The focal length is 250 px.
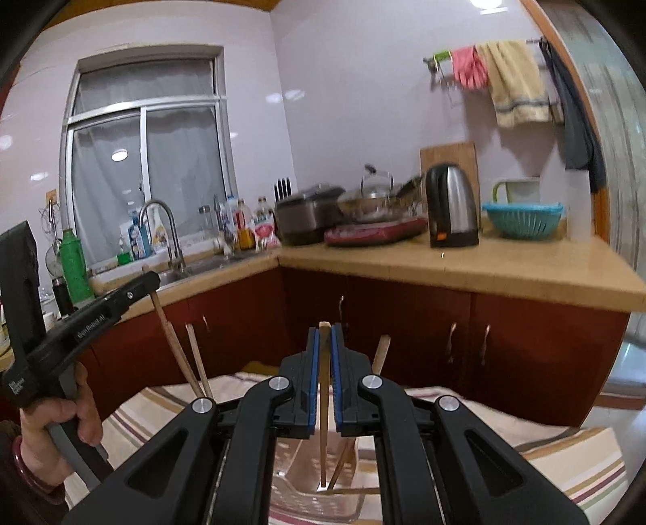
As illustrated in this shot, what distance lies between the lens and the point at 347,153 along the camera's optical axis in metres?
1.253

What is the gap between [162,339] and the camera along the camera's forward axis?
671 millimetres

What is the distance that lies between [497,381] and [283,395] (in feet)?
1.857

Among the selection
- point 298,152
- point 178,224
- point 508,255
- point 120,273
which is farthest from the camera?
point 298,152

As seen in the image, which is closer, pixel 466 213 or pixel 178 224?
pixel 466 213

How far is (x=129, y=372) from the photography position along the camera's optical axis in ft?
1.918

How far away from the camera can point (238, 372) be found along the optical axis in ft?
2.802

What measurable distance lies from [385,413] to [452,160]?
1.030m

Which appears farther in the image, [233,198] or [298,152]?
[298,152]

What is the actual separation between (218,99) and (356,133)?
39.76 inches

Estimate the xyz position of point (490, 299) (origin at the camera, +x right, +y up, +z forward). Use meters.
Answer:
(0.324, -0.054, 0.402)

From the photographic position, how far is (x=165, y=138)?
118.2cm

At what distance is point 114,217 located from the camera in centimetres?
103.4

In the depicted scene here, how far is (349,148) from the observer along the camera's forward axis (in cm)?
122.7

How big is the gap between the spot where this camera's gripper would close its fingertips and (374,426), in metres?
0.068

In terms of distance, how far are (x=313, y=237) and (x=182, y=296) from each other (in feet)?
1.854

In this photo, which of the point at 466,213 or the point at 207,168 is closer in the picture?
the point at 466,213

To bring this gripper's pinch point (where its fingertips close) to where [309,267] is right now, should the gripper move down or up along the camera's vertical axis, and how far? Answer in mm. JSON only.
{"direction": "up", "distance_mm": 53}

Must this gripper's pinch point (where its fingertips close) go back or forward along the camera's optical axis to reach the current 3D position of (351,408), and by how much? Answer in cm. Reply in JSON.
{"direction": "back", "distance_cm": 6.1}

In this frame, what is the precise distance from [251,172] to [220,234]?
475 mm

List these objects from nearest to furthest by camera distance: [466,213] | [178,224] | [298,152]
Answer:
[466,213] → [178,224] → [298,152]

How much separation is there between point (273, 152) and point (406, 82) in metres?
0.983

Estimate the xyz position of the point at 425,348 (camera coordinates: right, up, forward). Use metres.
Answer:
(0.245, -0.184, 0.543)

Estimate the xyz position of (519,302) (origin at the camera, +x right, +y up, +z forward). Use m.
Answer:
(0.364, -0.056, 0.355)

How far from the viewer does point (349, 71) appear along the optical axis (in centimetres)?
103.0

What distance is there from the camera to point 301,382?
82 mm

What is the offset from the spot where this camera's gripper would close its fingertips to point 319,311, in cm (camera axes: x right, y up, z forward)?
(-1.8, -9.9, 72.8)
